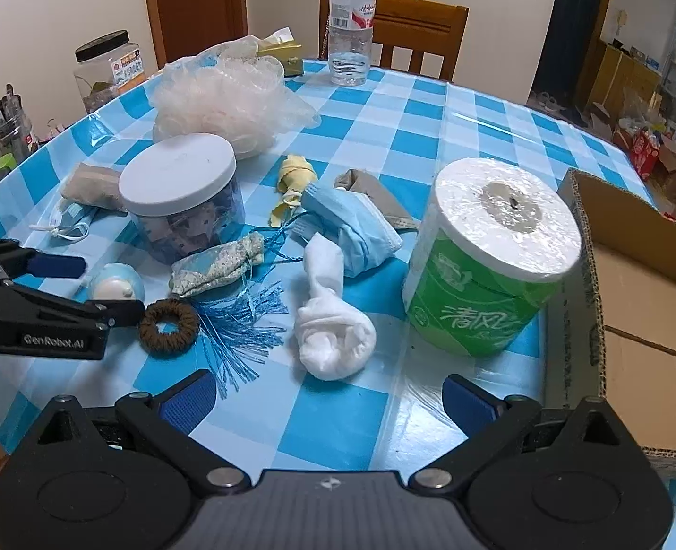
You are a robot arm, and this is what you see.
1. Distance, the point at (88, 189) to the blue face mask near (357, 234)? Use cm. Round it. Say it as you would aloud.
Twenty-seven centimetres
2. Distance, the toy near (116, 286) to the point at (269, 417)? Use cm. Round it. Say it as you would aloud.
Thirteen centimetres
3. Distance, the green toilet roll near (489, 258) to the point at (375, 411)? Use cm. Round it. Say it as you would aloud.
Eleven centimetres
